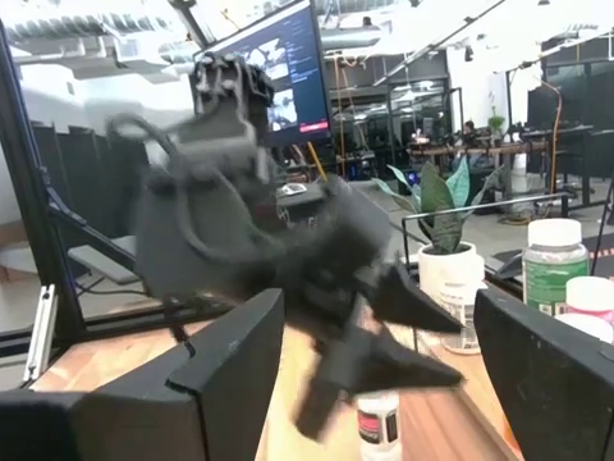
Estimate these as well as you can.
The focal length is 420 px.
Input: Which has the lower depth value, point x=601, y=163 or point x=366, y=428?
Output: point x=366, y=428
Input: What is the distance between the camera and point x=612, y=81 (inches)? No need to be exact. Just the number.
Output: 132
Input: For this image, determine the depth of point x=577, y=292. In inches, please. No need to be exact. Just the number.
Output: 13
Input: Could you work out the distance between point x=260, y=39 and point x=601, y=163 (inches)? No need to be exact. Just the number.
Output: 140
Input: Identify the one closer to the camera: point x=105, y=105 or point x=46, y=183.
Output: point x=46, y=183
